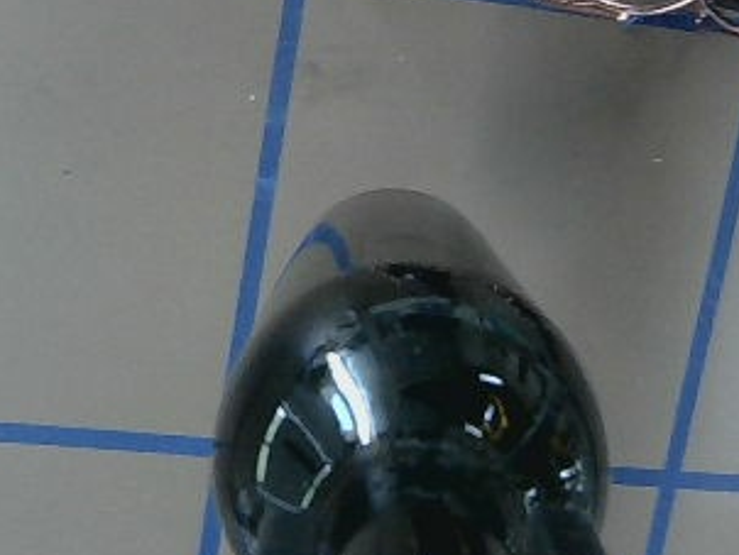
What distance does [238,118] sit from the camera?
0.52 meters

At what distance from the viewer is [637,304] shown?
58.7 cm

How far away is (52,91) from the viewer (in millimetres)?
504

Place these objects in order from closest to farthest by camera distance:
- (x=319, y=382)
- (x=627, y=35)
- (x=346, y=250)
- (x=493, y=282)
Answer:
1. (x=319, y=382)
2. (x=493, y=282)
3. (x=346, y=250)
4. (x=627, y=35)

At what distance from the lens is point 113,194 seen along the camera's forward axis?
0.52 m

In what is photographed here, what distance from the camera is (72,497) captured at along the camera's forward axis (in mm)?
564

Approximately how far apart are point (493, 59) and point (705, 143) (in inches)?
4.72

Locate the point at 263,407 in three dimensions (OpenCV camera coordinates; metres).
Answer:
(-0.019, 0.023, 0.202)

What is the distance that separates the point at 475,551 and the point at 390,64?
0.40 m

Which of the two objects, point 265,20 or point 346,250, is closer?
point 346,250

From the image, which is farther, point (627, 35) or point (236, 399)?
point (627, 35)

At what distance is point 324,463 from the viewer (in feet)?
0.61

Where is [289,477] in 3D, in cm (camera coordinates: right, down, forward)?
(-1.3, 3.3, 19.2)

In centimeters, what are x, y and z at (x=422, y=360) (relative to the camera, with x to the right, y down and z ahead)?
(0.9, 1.4, 19.9)

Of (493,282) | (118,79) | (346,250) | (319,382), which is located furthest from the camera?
(118,79)

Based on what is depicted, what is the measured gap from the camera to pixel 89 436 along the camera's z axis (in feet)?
1.82

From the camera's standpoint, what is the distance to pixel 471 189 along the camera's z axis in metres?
0.55

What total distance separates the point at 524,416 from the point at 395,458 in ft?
0.10

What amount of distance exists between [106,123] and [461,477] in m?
0.38

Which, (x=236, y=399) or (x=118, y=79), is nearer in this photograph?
(x=236, y=399)

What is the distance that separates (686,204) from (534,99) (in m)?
0.10

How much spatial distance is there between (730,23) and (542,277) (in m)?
0.15

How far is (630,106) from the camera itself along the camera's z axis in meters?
0.55
